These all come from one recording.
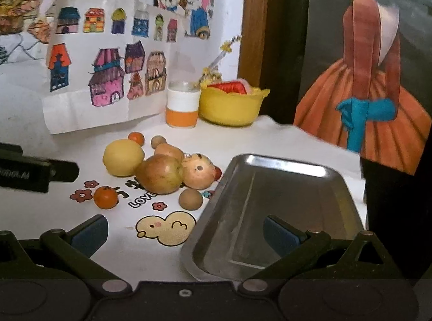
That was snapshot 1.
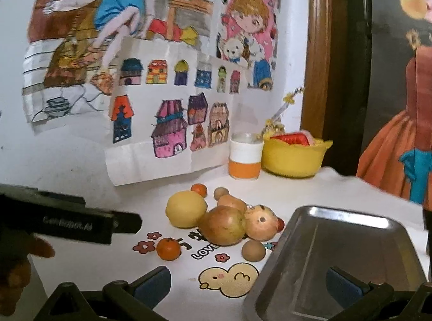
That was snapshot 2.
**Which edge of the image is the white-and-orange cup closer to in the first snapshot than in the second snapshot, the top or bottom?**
top

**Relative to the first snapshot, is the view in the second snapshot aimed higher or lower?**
higher

